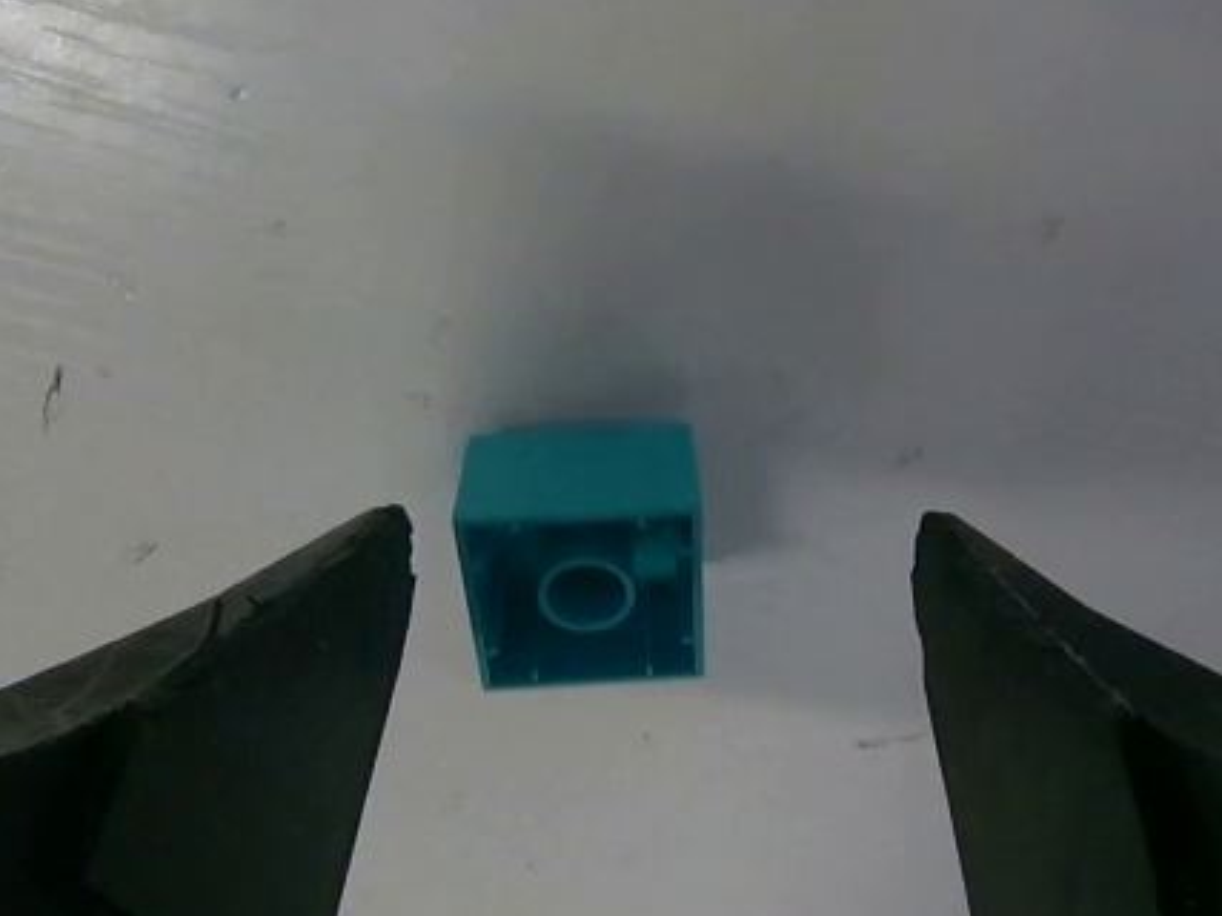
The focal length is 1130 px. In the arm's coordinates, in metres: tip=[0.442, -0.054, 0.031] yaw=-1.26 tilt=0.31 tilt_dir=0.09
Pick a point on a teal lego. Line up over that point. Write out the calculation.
Teal lego: pixel (582, 553)
Where the gripper would land: (657, 533)
Offset right in the picture ≈ -0.010 m
Offset up in the picture ≈ -0.001 m
Picture right, in the arm's axes = (cos(yaw), sin(yaw)) = (cos(-1.26), sin(-1.26)) = (0.306, -0.952)
Picture up, in the arm's axes = (-sin(yaw), cos(yaw)) = (0.952, 0.306)
Move = offset right × picture right + offset up × picture up = -0.010 × (0.306, -0.952) + (-0.001) × (0.952, 0.306) = (-0.004, 0.009) m
New position = tip + move = (0.442, -0.054) + (-0.004, 0.009) = (0.438, -0.045) m
Length of the move = √((-0.004)² + 0.009²) = 0.010 m
Lined up already (within 0.02 m)? 0.010 < 0.02, so yes
